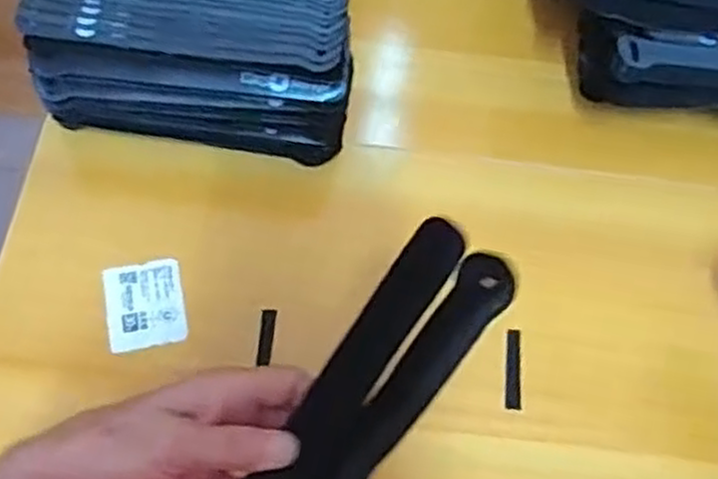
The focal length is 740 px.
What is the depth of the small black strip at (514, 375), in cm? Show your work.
Edges: (513, 329), (512, 410)
Real size ≈ 5.3 cm
Size in the image = √((513 - 512)² + (410 - 329)²) = 81 px
Depth = focal length × real size / size in the image = 740 × 5.3 / 81 = 48.4 cm
